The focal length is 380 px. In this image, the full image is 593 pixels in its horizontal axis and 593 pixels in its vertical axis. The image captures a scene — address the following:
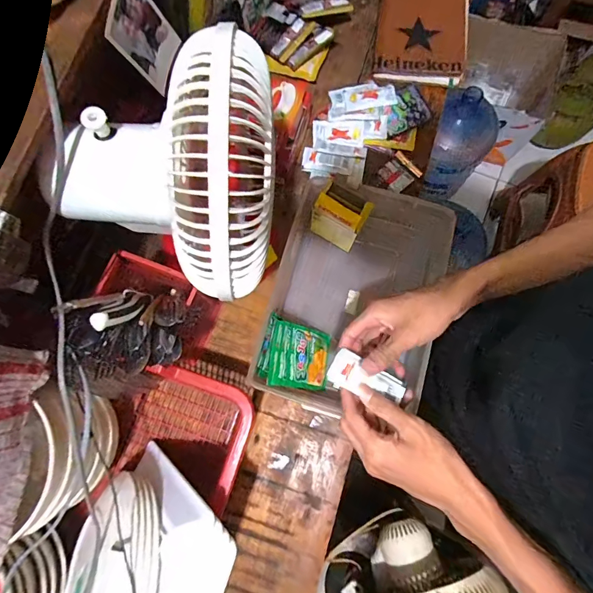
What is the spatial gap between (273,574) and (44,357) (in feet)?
1.228

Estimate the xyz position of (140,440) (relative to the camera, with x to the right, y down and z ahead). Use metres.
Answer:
(-0.207, 0.189, 0.517)

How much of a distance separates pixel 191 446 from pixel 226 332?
0.156 metres

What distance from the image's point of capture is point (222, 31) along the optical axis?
0.255 metres

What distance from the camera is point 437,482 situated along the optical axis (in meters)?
0.328

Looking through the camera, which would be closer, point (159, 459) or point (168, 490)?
point (168, 490)

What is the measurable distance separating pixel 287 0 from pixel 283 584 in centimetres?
83.6

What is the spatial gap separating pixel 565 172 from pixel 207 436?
1.135 m

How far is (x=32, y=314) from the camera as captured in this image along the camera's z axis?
1.160ft

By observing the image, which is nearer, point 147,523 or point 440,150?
point 147,523

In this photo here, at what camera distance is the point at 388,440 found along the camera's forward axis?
34.6 cm

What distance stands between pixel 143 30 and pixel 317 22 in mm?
352

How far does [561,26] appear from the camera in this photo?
1.256 m

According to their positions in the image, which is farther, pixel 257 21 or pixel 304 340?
pixel 257 21

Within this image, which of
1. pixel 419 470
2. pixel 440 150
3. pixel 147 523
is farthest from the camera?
pixel 440 150

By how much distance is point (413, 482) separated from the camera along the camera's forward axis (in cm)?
33.3

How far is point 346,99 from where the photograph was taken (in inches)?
22.48

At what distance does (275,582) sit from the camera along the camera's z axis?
48.7 centimetres

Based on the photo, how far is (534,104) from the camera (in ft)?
4.771

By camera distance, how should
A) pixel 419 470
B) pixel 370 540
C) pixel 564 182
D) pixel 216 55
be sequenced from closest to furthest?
pixel 216 55, pixel 419 470, pixel 370 540, pixel 564 182

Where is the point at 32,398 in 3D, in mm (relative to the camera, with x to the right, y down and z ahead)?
(-235, 90, 347)

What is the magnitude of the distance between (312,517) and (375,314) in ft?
0.951

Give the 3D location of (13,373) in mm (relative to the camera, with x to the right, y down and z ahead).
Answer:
(-232, 62, 319)
